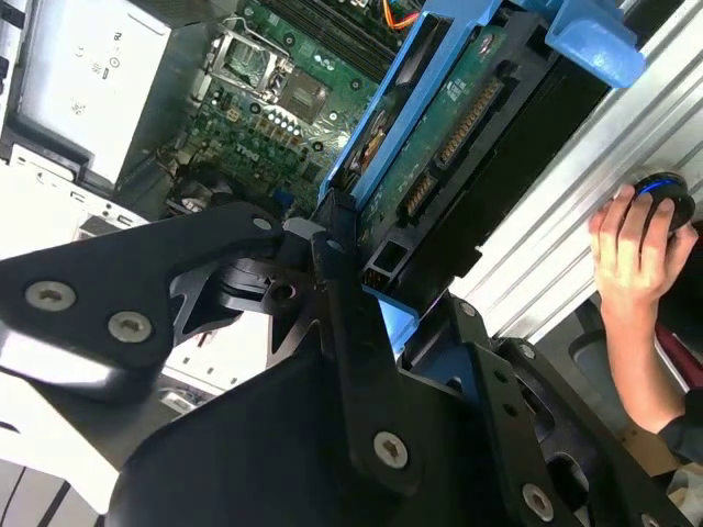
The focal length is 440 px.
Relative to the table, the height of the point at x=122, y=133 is 6.3 inches.
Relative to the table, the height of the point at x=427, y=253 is 14.7 inches.
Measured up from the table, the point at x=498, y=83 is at 14.5 inches.
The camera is 18.7 inches above the table.
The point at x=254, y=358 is 0.0 inches above the table.
